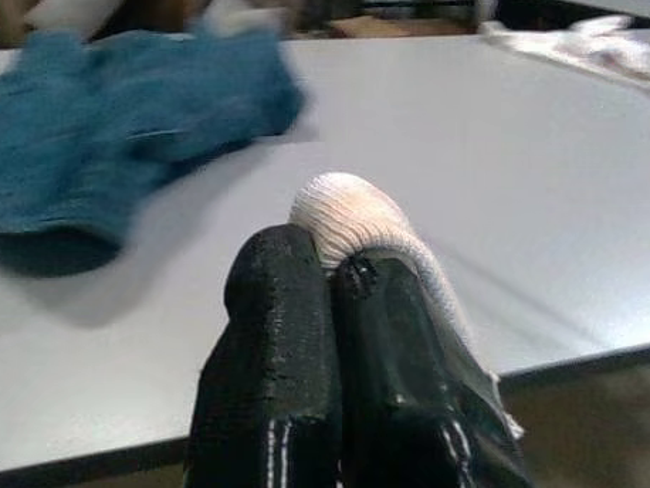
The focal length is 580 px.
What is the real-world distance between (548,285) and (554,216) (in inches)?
3.46

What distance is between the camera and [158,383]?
0.825 feet

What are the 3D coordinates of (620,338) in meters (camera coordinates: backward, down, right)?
(-0.301, 0.046, 0.146)

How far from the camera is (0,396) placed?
23.8 cm

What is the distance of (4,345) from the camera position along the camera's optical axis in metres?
0.262

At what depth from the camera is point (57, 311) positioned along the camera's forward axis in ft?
0.934

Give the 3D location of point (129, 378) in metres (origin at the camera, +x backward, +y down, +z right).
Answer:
(-0.252, 0.059, -0.087)

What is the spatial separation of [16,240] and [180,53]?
22.1 centimetres

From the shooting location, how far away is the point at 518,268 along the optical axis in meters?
0.348

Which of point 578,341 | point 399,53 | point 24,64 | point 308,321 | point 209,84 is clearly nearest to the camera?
point 308,321

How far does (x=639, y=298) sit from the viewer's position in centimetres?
33.3

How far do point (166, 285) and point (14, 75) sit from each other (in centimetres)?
32.0

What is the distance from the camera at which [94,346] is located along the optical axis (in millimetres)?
266

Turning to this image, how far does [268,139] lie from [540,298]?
25.9 centimetres

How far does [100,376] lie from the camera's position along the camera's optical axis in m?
0.252

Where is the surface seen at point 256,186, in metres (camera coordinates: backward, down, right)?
(-0.414, -0.041, -0.050)

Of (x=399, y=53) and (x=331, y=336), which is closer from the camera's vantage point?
(x=331, y=336)

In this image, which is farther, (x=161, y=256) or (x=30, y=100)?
(x=30, y=100)

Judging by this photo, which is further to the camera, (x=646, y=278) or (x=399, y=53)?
(x=399, y=53)

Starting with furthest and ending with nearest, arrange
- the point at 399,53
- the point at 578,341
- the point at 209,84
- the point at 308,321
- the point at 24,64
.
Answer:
the point at 399,53 > the point at 24,64 > the point at 209,84 > the point at 578,341 > the point at 308,321

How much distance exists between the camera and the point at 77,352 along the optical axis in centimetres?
26.3

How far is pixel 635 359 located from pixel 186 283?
0.227 metres

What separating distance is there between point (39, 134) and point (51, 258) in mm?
123
